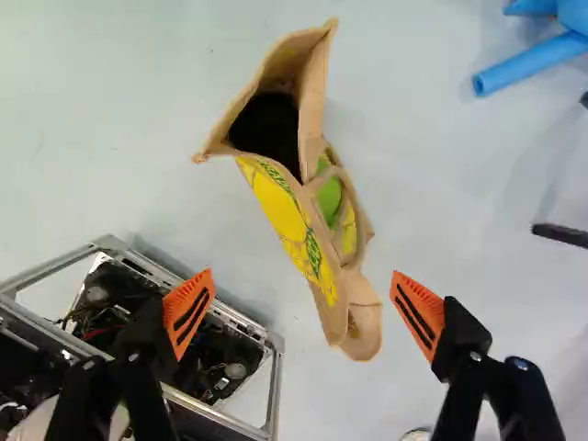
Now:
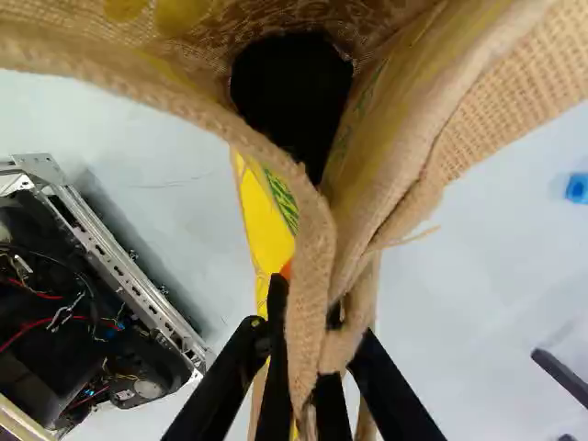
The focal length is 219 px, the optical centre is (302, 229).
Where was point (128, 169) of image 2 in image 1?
[162, 224]
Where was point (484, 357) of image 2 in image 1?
[495, 253]
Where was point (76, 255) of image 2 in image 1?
[152, 292]
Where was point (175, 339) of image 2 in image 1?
[242, 329]
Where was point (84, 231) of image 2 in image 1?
[151, 274]
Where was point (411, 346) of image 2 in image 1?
[426, 268]
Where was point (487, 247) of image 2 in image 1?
[441, 162]
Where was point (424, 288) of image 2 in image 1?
[410, 216]
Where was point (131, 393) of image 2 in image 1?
[226, 380]
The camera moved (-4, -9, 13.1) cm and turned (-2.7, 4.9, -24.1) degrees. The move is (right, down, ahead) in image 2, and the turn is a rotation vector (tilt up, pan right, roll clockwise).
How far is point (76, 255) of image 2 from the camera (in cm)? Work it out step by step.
Match in image 1: (152, 292)
Lens distortion: too large to triangulate
Estimated depth ~ 38.1 cm
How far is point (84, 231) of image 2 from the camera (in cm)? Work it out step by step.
Match in image 1: (151, 274)
Lens distortion: small
Corrected for the turn = (151, 274) rotated by (2.7, -4.9, 24.1) degrees = (119, 193)
Disparity in y = 193 - 231 = -38 px
Pixels from centre = 193 - 229 = -36 px
Depth = (focal length * move down - pixels from centre * move ahead) / disparity = (219 * (-9) - (-36) * 13.1) / (-38) = (-1971 - (-471.6)) / (-38) = -1499.4 / (-38) = 39.5 cm
